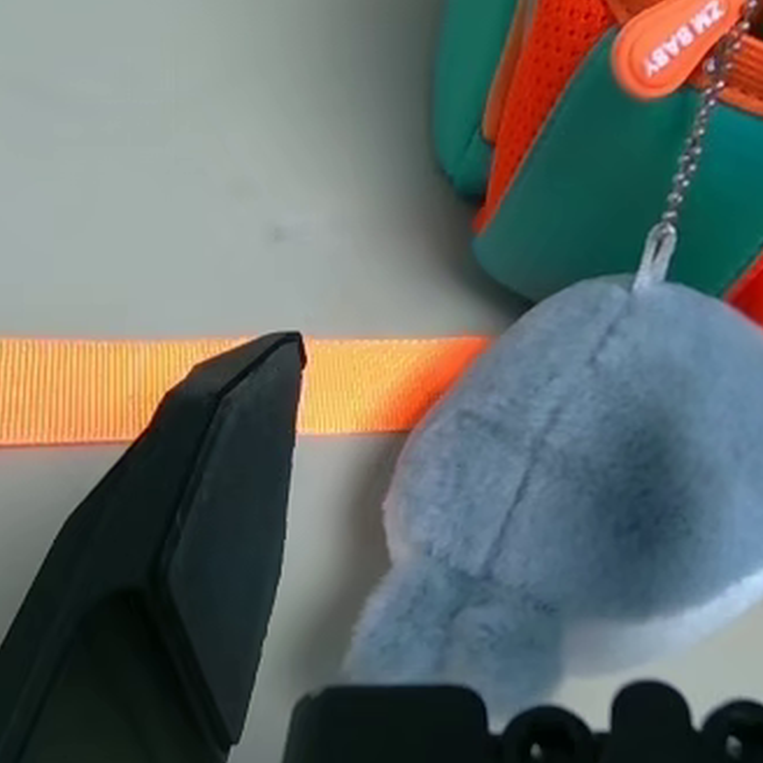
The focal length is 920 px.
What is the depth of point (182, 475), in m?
0.087
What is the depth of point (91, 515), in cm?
8.3
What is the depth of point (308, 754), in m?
0.066
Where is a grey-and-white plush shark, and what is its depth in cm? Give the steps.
Pixel: (619, 457)
Endpoints: (455, 387), (672, 648)
Span in the image = sqrt((672 - 455)^2 + (648 - 387)^2) = 339 px
Actual span: about 6.4 cm
Distance = focal length * actual span / span in the image = 920 * 6.4 / 339 = 17.4 cm
